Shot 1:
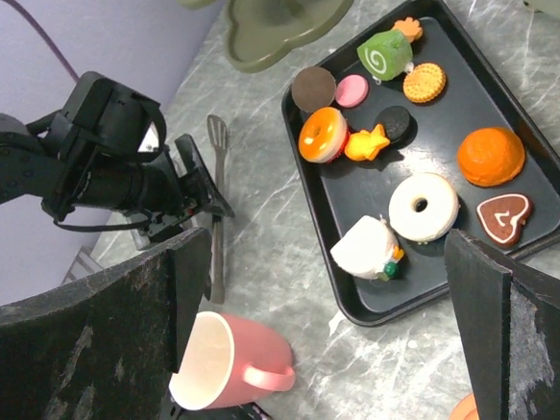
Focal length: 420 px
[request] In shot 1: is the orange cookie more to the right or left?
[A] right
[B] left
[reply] [A] right
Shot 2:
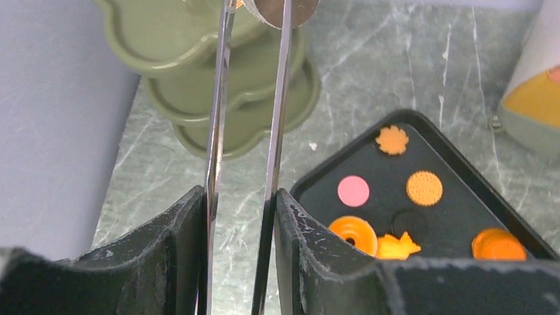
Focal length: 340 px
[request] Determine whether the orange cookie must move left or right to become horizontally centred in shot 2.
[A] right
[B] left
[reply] [B] left
